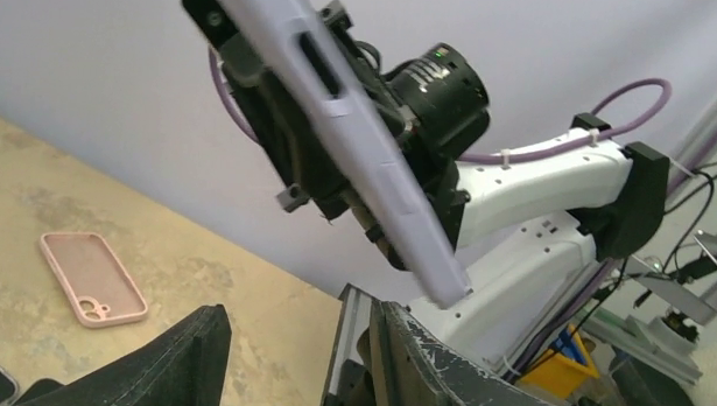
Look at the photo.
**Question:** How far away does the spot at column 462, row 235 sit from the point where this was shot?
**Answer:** Approx. 394 mm

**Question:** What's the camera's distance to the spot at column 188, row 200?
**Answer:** Approx. 805 mm

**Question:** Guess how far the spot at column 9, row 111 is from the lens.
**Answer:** Approx. 780 mm

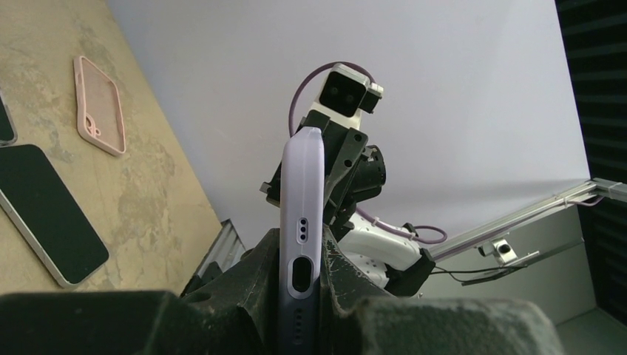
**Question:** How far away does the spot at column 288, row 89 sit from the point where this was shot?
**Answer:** Approx. 739 mm

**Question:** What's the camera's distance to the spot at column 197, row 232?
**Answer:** Approx. 622 mm

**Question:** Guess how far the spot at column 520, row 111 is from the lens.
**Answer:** Approx. 778 mm

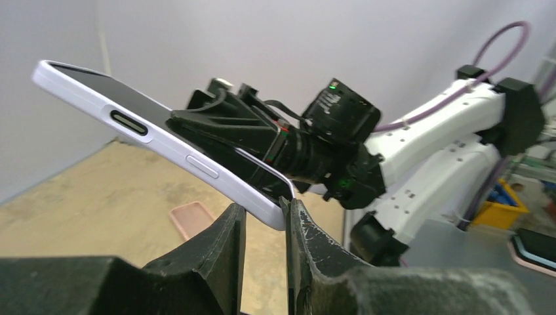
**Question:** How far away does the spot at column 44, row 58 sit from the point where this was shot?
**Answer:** Approx. 613 mm

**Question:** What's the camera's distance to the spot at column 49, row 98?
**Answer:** Approx. 644 mm

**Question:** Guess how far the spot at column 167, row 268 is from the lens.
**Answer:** Approx. 65 mm

